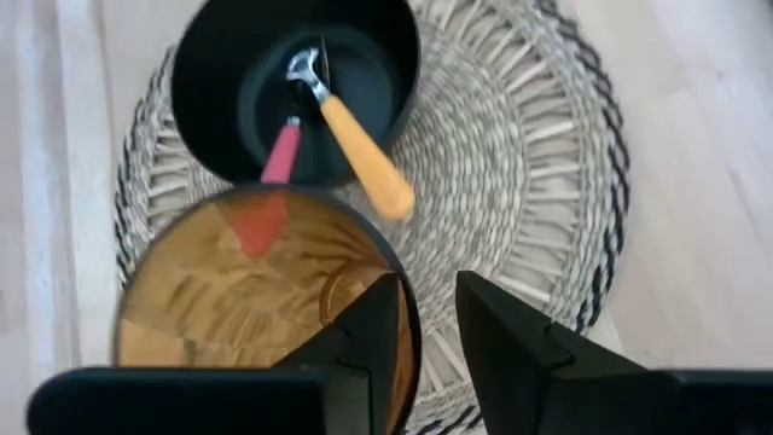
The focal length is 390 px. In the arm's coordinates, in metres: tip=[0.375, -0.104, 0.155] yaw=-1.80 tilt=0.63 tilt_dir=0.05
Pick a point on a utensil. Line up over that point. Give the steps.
Utensil: at (388, 187)
Where the gripper would land: (449, 303)
Offset right in the image ≈ -0.024 m
Offset up in the image ≈ 0.050 m
Image right, in the arm's axes = (cos(yaw), sin(yaw)) = (cos(-1.80), sin(-1.80)) = (-0.227, -0.974)
Image up, in the arm's axes = (-sin(yaw), cos(yaw)) = (0.974, -0.227)
Move = offset right × image right + offset up × image up = -0.024 × (-0.227, -0.974) + 0.050 × (0.974, -0.227) = (0.054, 0.012) m
New position = tip + move = (0.375, -0.104) + (0.054, 0.012) = (0.429, -0.092) m
Distance to move = √(0.054² + 0.012²) = 0.055 m
Lined up already (within 0.02 m)? 0.055 ≥ 0.02, so no
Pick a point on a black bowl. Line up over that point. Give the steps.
Black bowl: at (234, 100)
Where the gripper would land: (449, 303)
Offset right in the image ≈ -0.152 m
Offset up in the image ≈ 0.145 m
Image right, in the arm's axes = (cos(yaw), sin(yaw)) = (cos(-1.80), sin(-1.80)) = (-0.227, -0.974)
Image up, in the arm's axes = (-sin(yaw), cos(yaw)) = (0.974, -0.227)
Move = offset right × image right + offset up × image up = -0.152 × (-0.227, -0.974) + 0.145 × (0.974, -0.227) = (0.176, 0.115) m
New position = tip + move = (0.375, -0.104) + (0.176, 0.115) = (0.551, 0.011) m
Distance to move = √(0.176² + 0.115²) = 0.210 m
Lined up already (within 0.02 m)? 0.210 ≥ 0.02, so no
